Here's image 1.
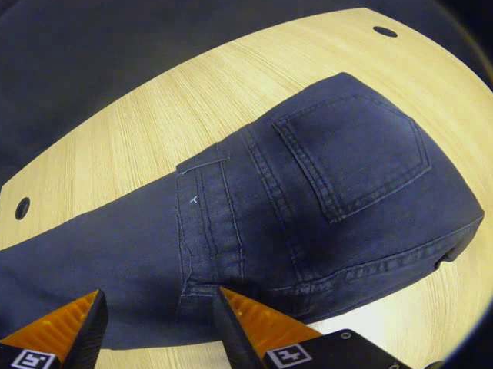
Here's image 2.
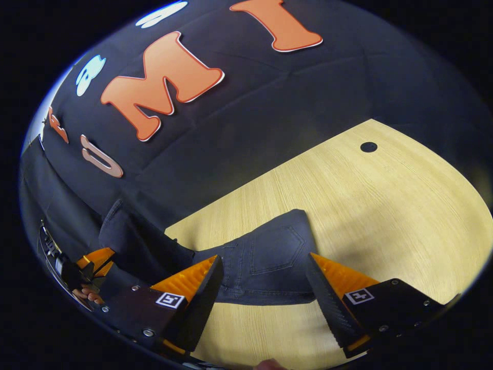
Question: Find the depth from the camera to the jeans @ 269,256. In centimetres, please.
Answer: About 29.1cm.

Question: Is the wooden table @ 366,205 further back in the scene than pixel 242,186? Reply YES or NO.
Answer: NO.

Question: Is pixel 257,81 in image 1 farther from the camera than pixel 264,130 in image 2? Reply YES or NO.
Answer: NO.

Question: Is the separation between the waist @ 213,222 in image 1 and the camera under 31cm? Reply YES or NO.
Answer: YES.

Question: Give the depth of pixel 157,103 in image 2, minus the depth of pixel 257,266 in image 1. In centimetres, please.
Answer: 20.6cm.

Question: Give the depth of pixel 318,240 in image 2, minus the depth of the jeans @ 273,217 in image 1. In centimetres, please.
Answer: 10.3cm.

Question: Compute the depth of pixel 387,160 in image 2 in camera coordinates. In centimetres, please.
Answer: About 30.0cm.

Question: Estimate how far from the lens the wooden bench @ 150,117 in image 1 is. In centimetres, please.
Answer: About 36.0cm.

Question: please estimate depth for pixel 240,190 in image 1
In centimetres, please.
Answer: About 21.8cm.

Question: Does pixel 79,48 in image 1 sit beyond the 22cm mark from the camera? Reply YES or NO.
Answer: YES.

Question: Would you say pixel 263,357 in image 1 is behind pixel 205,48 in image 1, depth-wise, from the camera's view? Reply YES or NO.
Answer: NO.

